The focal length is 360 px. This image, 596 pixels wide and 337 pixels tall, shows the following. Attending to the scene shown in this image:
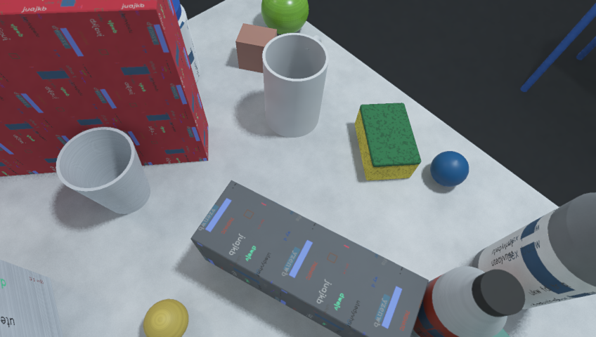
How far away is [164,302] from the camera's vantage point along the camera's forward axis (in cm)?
32.5

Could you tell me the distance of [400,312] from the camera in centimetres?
29.1

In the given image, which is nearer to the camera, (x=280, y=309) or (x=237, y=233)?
(x=237, y=233)

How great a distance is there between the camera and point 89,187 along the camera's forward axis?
0.37 m

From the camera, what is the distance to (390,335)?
282 millimetres

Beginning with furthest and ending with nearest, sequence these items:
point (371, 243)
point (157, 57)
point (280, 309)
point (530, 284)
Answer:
point (371, 243) → point (280, 309) → point (530, 284) → point (157, 57)

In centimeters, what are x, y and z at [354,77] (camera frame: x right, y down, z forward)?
(8.2, -13.2, 51.4)

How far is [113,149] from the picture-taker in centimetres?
37.7

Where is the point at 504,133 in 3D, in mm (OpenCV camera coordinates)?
(805, -136, 1386)

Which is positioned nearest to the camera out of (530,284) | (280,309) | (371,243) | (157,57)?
(157,57)

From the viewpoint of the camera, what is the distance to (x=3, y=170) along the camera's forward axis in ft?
1.32

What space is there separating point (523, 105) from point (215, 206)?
1542 mm

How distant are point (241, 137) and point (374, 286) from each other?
0.25m

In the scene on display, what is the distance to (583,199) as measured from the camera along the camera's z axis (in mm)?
264

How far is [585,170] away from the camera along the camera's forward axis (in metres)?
1.32

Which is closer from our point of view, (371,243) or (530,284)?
(530,284)

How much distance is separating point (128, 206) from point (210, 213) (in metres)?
0.12

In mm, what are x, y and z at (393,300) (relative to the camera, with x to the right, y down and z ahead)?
(79, 110, 295)

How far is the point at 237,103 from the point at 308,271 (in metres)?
0.27

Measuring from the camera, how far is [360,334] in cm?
28.7

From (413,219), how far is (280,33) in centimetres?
32.9

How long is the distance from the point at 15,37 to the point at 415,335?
0.42 metres

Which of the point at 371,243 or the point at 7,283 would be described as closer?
the point at 7,283
